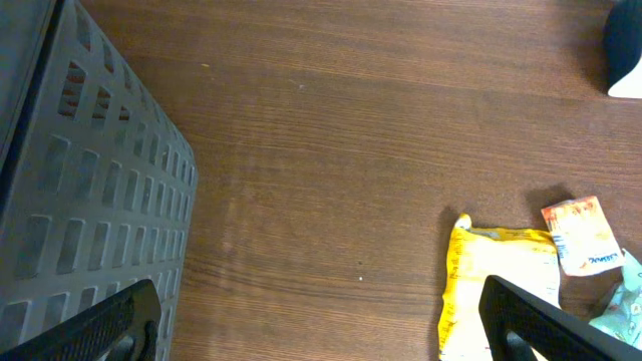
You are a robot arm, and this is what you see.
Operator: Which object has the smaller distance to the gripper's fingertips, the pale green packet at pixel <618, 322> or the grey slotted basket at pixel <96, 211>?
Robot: the grey slotted basket
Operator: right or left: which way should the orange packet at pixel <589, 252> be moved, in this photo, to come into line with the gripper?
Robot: left
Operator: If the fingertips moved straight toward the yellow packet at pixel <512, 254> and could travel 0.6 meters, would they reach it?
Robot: yes
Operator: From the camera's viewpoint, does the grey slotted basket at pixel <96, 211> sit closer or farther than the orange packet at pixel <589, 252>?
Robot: closer
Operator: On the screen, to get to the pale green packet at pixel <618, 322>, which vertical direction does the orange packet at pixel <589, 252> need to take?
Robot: down
